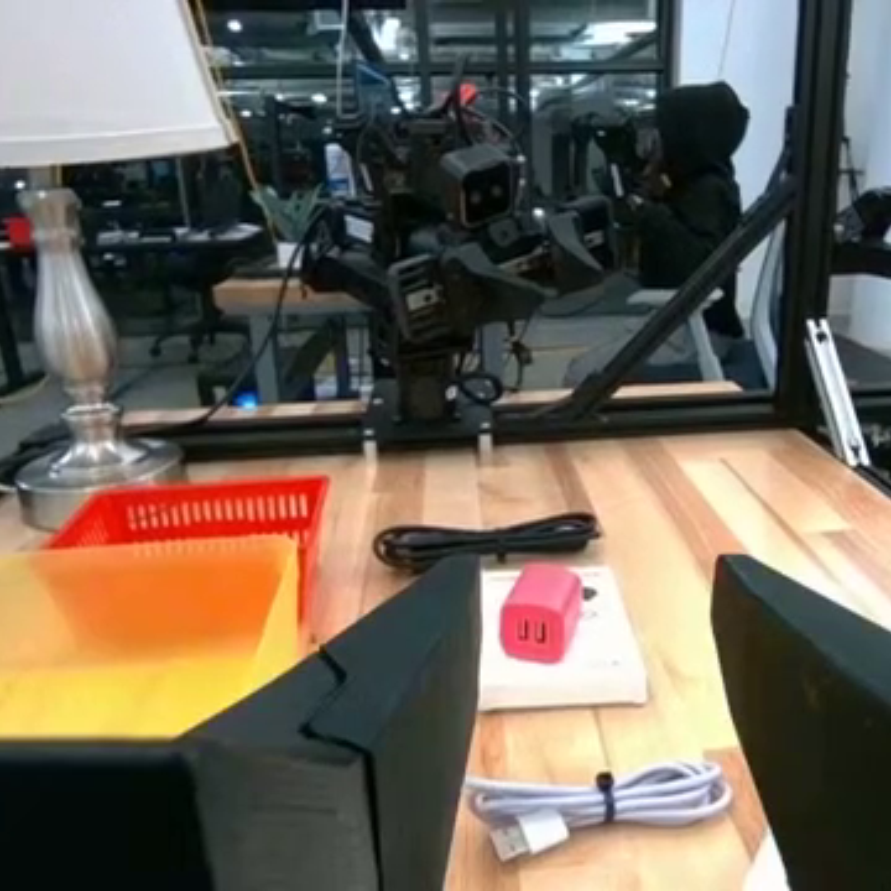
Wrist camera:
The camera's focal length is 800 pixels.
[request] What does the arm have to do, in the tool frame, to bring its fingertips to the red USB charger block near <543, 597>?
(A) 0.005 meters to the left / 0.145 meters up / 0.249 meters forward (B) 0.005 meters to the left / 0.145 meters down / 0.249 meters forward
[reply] B
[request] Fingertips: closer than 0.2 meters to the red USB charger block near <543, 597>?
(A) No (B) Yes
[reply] A
